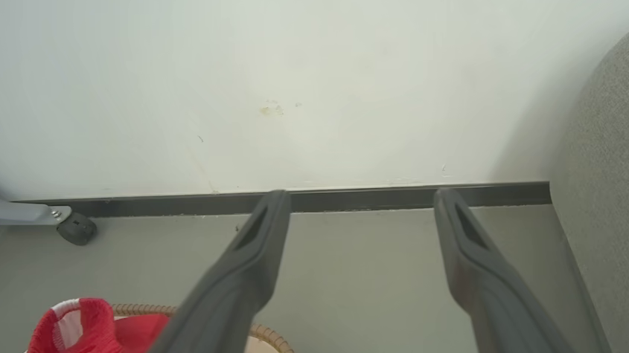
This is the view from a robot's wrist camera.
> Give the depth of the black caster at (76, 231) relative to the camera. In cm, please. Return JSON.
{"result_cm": 70.6}
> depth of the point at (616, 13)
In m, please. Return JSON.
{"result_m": 0.330}
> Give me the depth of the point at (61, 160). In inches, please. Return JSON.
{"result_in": 27.2}
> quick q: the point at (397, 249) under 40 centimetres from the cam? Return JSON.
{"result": false}
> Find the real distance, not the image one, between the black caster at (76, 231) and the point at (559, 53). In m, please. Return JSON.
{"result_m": 0.802}
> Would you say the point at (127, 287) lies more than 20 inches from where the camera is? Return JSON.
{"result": true}
